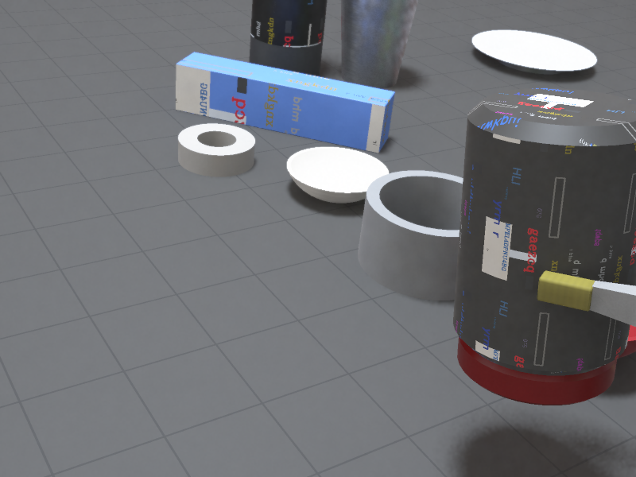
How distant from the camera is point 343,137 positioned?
0.735 metres

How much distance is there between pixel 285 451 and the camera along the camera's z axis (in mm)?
413

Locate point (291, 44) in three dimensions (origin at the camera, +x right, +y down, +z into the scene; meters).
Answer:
(-0.027, -0.195, 0.837)

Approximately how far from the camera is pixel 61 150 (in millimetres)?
678

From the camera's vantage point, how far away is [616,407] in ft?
1.530

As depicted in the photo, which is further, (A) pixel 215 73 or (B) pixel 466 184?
(A) pixel 215 73

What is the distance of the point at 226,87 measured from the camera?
74.6 cm

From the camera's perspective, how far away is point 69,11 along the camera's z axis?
100.4cm

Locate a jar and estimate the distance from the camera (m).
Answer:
[535, 222], 0.324 m

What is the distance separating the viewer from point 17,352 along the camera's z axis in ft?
1.503

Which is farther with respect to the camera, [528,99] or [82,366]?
[82,366]

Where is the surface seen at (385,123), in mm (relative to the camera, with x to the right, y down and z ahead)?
(60, -101, 733)

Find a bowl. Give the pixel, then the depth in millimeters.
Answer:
[335, 173], 679 millimeters

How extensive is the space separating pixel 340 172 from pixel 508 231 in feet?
1.171

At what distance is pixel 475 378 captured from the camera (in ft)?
1.217

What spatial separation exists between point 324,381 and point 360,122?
1.048 ft

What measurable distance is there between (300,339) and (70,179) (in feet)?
0.829

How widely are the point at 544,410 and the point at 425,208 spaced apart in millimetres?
191

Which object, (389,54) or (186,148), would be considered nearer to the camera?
(186,148)
